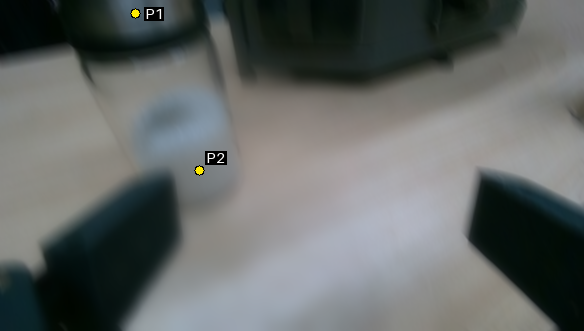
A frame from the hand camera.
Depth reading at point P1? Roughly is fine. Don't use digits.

Seventy-five millimetres.

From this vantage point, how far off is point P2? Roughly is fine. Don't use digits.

One hundred eight millimetres.

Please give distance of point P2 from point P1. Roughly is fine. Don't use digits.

Fifty-two millimetres.

